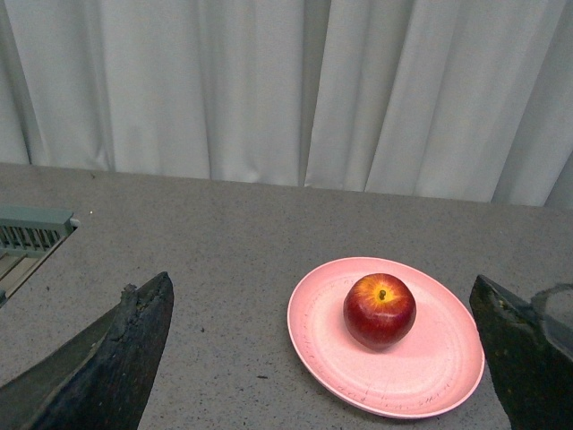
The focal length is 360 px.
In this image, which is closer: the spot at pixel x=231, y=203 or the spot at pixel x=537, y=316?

Between the spot at pixel x=231, y=203 and the spot at pixel x=537, y=316, the lens is nearest to the spot at pixel x=537, y=316.

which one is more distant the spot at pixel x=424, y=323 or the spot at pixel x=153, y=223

Between the spot at pixel x=424, y=323 and the spot at pixel x=153, y=223, the more distant from the lens is the spot at pixel x=153, y=223.

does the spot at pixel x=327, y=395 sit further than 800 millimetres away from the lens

no

